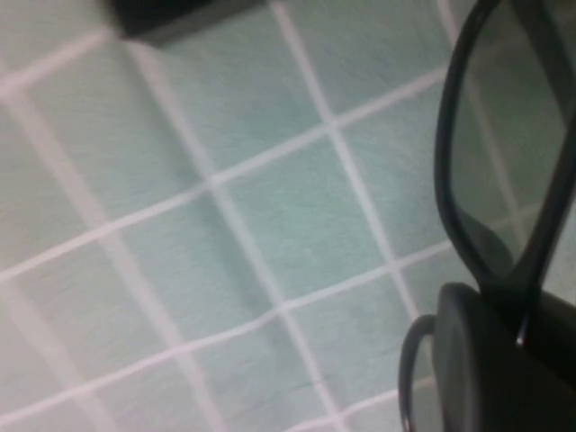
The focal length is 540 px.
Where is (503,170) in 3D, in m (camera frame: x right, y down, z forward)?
(0.065, -0.017, 0.164)

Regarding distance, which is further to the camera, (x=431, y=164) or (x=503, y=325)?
(x=431, y=164)

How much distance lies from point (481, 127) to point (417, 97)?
22 mm

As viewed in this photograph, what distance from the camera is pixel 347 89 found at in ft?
0.500

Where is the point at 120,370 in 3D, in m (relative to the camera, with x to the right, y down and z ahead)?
(-0.056, 0.048, 0.184)

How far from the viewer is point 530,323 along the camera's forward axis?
0.322 ft

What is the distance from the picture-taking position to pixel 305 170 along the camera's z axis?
0.158 metres

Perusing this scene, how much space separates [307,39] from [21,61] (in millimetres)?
76

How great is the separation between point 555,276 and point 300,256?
0.272 ft

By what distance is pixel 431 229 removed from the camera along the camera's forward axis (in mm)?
166

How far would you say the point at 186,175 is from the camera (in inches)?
6.22

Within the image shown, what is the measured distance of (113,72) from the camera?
148 mm

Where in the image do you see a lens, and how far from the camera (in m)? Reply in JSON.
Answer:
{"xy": [508, 134], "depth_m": 0.161}

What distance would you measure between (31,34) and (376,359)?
0.140 metres

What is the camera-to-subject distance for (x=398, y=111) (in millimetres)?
155

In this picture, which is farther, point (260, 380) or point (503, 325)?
point (260, 380)

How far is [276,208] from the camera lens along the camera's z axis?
162 millimetres
